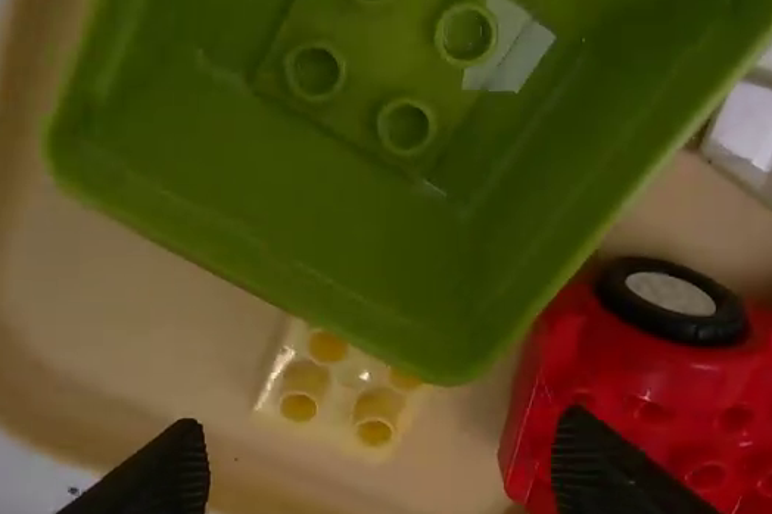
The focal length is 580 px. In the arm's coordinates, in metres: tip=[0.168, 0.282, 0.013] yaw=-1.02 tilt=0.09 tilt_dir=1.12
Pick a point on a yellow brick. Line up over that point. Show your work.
Yellow brick: pixel (336, 393)
Going straight down, the gripper lands at: (386, 307)
Error right in the picture ≈ -0.012 m
Error up in the picture ≈ -0.017 m
Picture right, in the arm's axes = (cos(yaw), sin(yaw)) = (cos(-1.02), sin(-1.02)) = (0.523, -0.852)
Picture up, in the arm's axes = (-sin(yaw), cos(yaw)) = (0.852, 0.523)
Move = error right × picture right + error up × picture up = -0.012 × (0.523, -0.852) + (-0.017) × (0.852, 0.523) = (-0.021, 0.001) m
Goal = tip + move = (0.168, 0.282) + (-0.021, 0.001) = (0.147, 0.283) m
Length of the move = √((-0.021)² + 0.001²) = 0.021 m
Lined up already (within 0.02 m)? 0.021 ≥ 0.02, so no
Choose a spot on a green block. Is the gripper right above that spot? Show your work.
Green block: pixel (377, 99)
Going straight down, the gripper lands at: (386, 307)
Error right in the picture ≈ -0.001 m
Error up in the picture ≈ 0.052 m
Picture right, in the arm's axes = (cos(yaw), sin(yaw)) = (cos(-1.02), sin(-1.02)) = (0.523, -0.852)
Picture up, in the arm's axes = (-sin(yaw), cos(yaw)) = (0.852, 0.523)
Move = error right × picture right + error up × picture up = -0.001 × (0.523, -0.852) + 0.052 × (0.852, 0.523) = (0.044, 0.028) m
Goal = tip + move = (0.168, 0.282) + (0.044, 0.028) = (0.212, 0.310) m
Length of the move = √(0.044² + 0.028²) = 0.052 m
Lined up (within 0.02 m)? 0.052 ≥ 0.02, so no
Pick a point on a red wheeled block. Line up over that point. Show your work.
Red wheeled block: pixel (672, 393)
Going straight down, the gripper lands at: (386, 307)
Error right in the picture ≈ 0.058 m
Error up in the picture ≈ -0.005 m
Picture right, in the arm's axes = (cos(yaw), sin(yaw)) = (cos(-1.02), sin(-1.02)) = (0.523, -0.852)
Picture up, in the arm's axes = (-sin(yaw), cos(yaw)) = (0.852, 0.523)
Move = error right × picture right + error up × picture up = 0.058 × (0.523, -0.852) + (-0.005) × (0.852, 0.523) = (0.026, -0.052) m
Goal = tip + move = (0.168, 0.282) + (0.026, -0.052) = (0.194, 0.230) m
Length of the move = √(0.026² + (-0.052)²) = 0.058 m
Lined up already (within 0.02 m)? 0.058 ≥ 0.02, so no
